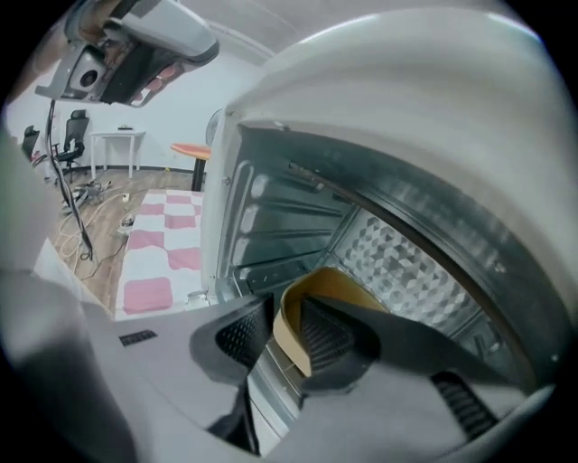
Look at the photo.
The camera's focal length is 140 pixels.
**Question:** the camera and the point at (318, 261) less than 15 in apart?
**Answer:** yes

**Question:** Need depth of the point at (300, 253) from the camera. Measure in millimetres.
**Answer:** 233

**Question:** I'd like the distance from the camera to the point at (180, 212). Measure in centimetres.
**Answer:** 33.5

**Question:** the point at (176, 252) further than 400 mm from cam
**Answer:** no

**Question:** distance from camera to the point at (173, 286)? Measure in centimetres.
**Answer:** 17.8

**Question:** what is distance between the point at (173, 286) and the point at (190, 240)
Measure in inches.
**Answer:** 4.9

